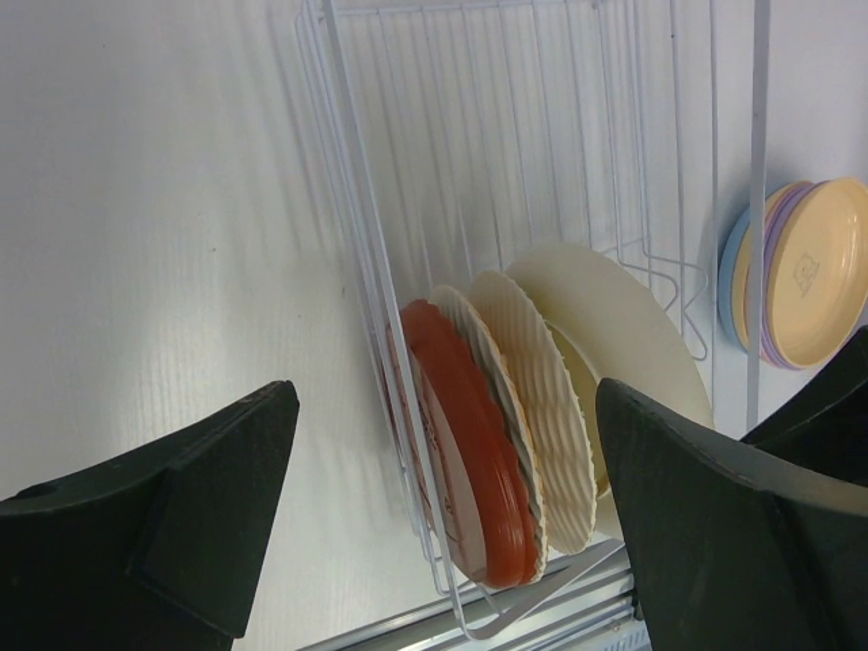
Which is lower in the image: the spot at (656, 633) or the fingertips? In the image, the spot at (656, 633) appears lower than the fingertips.
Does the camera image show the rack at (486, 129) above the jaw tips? Yes.
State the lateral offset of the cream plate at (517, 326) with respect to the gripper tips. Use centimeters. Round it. About 4 centimetres right.
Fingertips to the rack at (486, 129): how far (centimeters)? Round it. About 29 centimetres.
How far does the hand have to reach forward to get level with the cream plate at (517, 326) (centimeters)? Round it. Estimated 10 centimetres.
